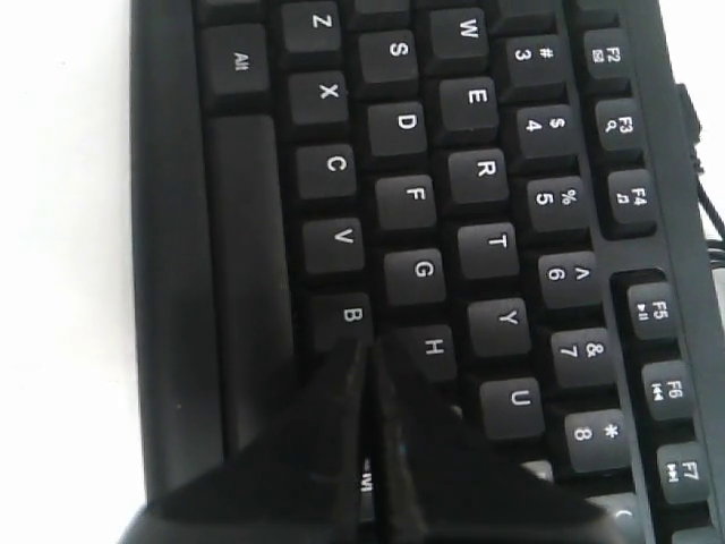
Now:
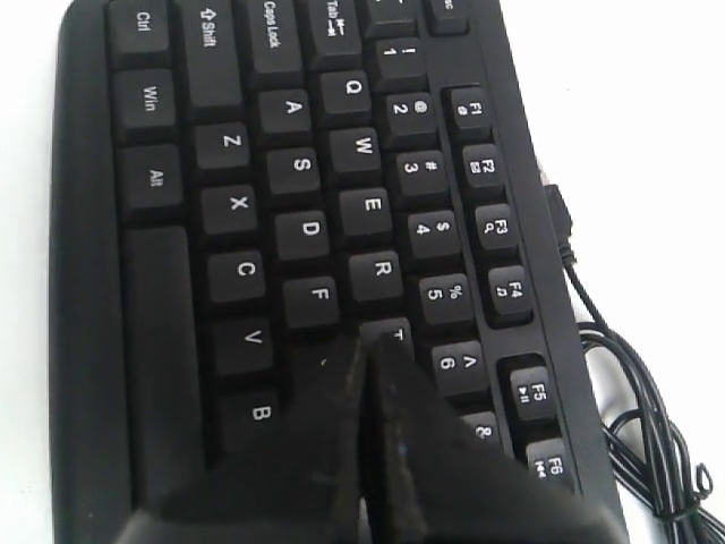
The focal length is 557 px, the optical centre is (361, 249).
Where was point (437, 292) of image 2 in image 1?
[548, 197]
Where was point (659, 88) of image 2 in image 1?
out of view
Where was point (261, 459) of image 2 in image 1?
on the gripper
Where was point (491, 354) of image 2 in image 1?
[605, 268]
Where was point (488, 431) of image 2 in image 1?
[600, 348]
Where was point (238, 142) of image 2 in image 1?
[329, 22]
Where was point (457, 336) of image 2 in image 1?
[567, 246]
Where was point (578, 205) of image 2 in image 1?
[710, 114]
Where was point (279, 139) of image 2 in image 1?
[373, 20]
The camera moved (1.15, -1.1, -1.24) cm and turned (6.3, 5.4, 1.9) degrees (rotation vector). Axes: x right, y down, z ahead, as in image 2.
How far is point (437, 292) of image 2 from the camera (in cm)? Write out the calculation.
Match in image 1: (548, 197)
Lens distortion: small
Corrected for the turn = (548, 197) rotated by (-6.3, -5.4, -1.9) degrees = (490, 254)
Parallax in x = 490 − 437 = 53 px
Pixels from centre = 490 − 361 = 129 px
Depth = (focal length × move right − pixels from centre × move ahead) / parallax = (557 × 1.15 − 129 × (-1.24)) / 53 = (640.55 − (-159.96)) / 53 = 800.51 / 53 = 15.1 cm
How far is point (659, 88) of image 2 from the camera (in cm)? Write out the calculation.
Match in image 1: out of view, so can't triangulate
Depth ≈ 21.7 cm
